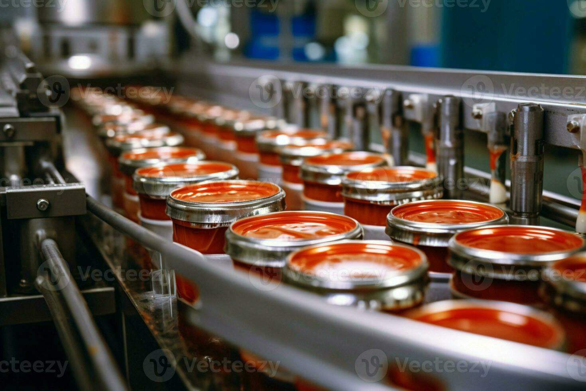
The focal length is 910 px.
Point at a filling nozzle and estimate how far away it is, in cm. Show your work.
Pixel: (527, 163)
Endpoints: (526, 224), (528, 103)
Apparent size = √((528 − 526)² + (224 − 103)²) = 121 px
Actual size ≈ 8.2 cm
Distance from the camera = focal length × actual size / apparent size = 910 × 8.2 / 121 = 61.7 cm
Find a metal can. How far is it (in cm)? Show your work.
Pixel: (494, 321)
Endpoints: (405, 312), (563, 333)
Apparent size = √((563 − 405)² + (333 − 312)²) = 159 px
Actual size ≈ 8.1 cm
Distance from the camera = focal length × actual size / apparent size = 910 × 8.1 / 159 = 46.4 cm
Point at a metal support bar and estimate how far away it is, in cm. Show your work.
Pixel: (450, 146)
Endpoints: (447, 97), (452, 198)
Apparent size = √((452 − 447)² + (198 − 97)²) = 101 px
Actual size ≈ 8.0 cm
Distance from the camera = focal length × actual size / apparent size = 910 × 8.0 / 101 = 72.1 cm
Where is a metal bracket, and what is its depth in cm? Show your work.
Pixel: (45, 201)
Endpoints: (6, 203), (85, 198)
Apparent size = √((85 − 6)² + (203 − 198)²) = 79 px
Actual size ≈ 5.8 cm
Distance from the camera = focal length × actual size / apparent size = 910 × 5.8 / 79 = 66.8 cm
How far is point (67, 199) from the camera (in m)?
0.67
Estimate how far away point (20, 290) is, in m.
0.68
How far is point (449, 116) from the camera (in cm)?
70.5
